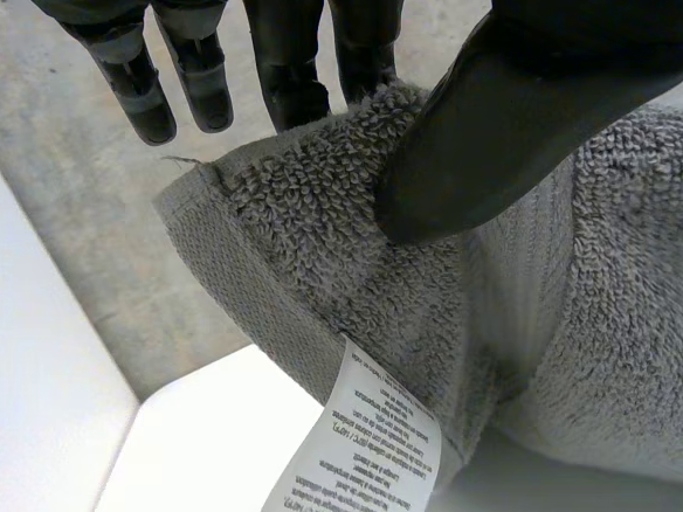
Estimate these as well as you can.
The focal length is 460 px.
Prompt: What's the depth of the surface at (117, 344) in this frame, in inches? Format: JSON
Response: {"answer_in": 27.3}

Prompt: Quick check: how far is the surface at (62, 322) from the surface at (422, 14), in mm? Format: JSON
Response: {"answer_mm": 678}

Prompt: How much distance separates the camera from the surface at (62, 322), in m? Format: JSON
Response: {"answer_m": 0.602}

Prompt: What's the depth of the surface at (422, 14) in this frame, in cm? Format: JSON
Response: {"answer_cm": 70.4}

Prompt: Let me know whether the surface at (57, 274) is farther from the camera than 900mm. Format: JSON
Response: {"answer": false}

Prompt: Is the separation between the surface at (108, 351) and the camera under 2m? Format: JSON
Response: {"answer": true}

